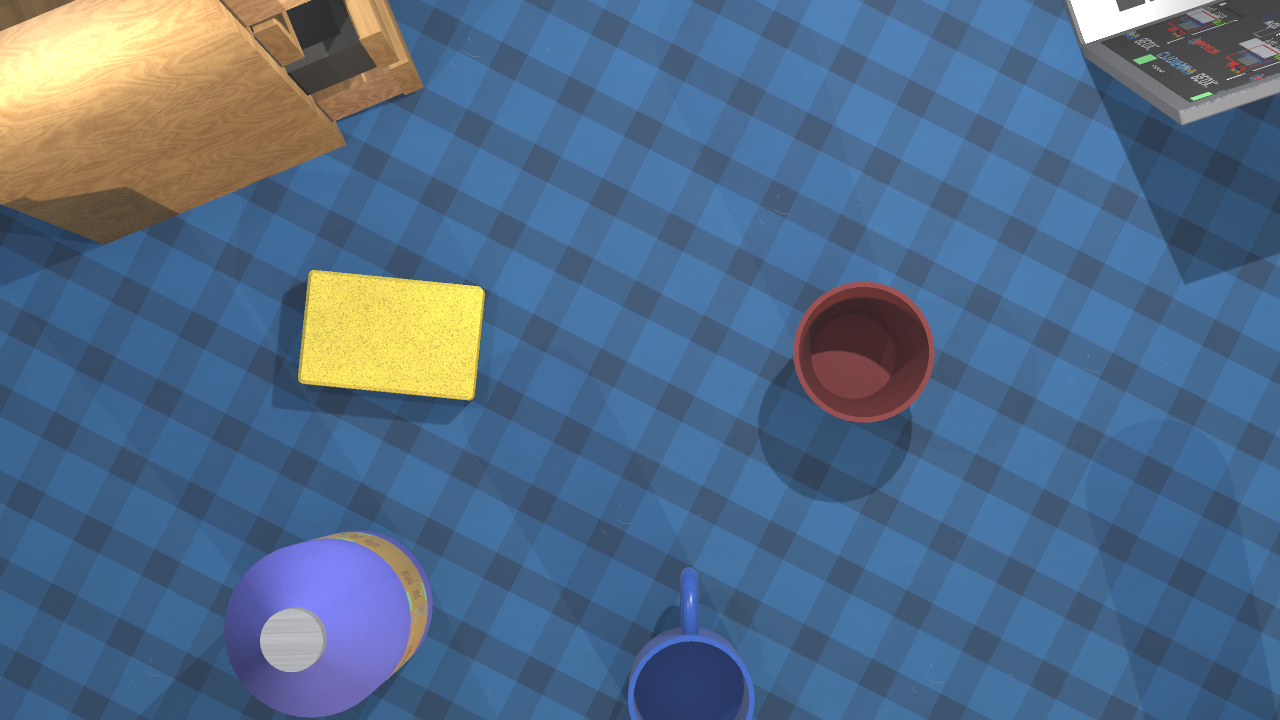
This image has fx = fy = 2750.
The photo places the sponge at <391, 335> at a depth of 1.60 m.
A straight line from the cup at <863, 352> to point <121, 212> would be 0.44 m long.
The distance from the camera to the mug at <689, 671> comes out to 1.62 m.
The bottle at <327, 621> appears at a camera distance of 1.34 m.
The distance from the camera to the cup at <863, 352> is 1.62 m.
Seen from the camera, of point <311, 635> and point <121, 212> the further one is point <121, 212>.
